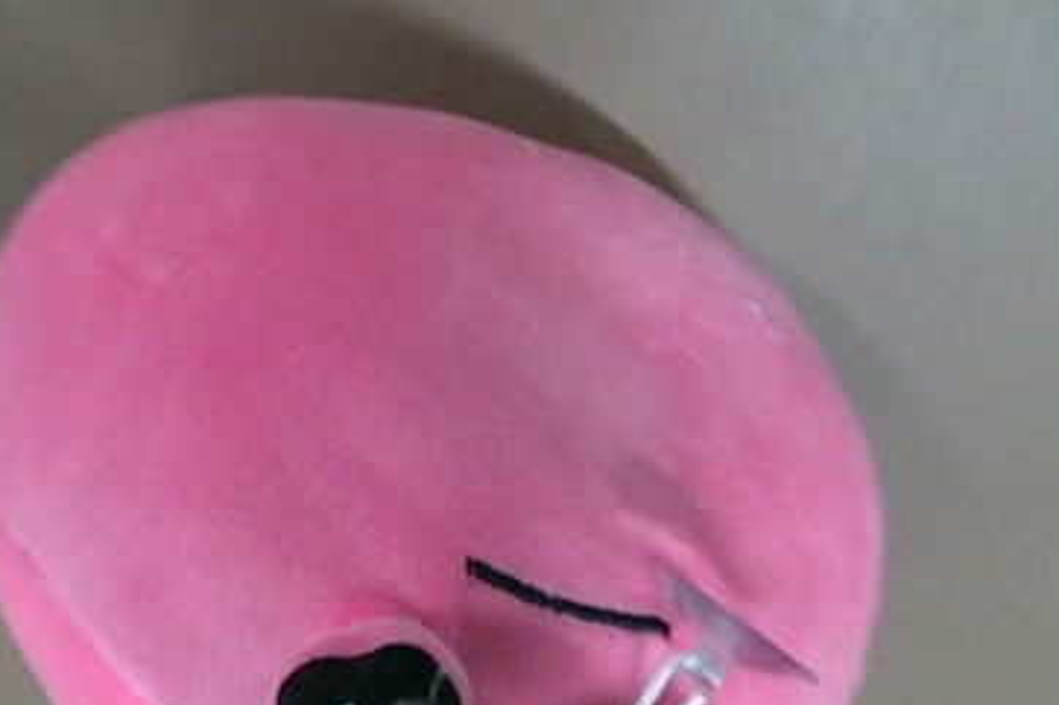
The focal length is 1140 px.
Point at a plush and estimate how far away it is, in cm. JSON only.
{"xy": [381, 431], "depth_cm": 19.1}
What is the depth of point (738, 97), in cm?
25.6
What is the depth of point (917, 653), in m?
0.31
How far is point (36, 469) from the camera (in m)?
0.21
